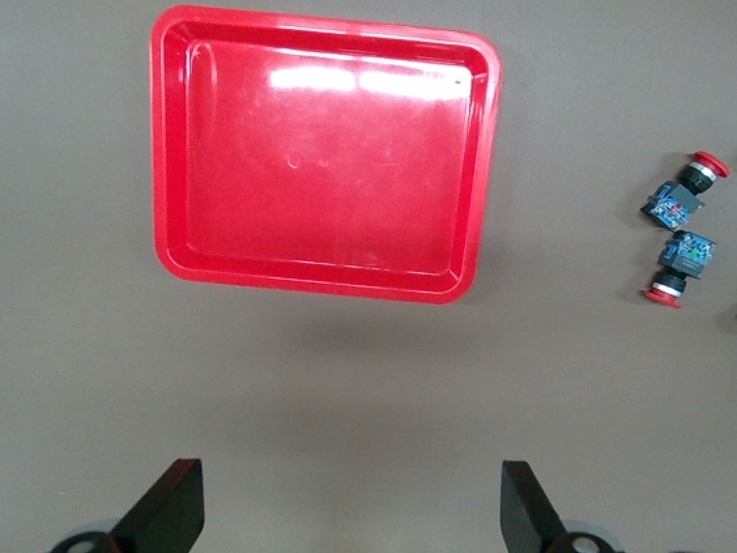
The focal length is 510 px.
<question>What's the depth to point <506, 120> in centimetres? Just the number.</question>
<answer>50.8</answer>
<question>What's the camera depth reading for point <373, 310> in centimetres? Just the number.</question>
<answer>56.7</answer>
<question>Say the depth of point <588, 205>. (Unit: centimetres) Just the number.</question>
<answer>52.5</answer>
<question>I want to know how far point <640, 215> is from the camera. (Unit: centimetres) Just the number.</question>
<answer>52.4</answer>
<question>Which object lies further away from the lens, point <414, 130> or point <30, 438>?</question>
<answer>point <30, 438></answer>
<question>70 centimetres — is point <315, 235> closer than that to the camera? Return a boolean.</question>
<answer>True</answer>
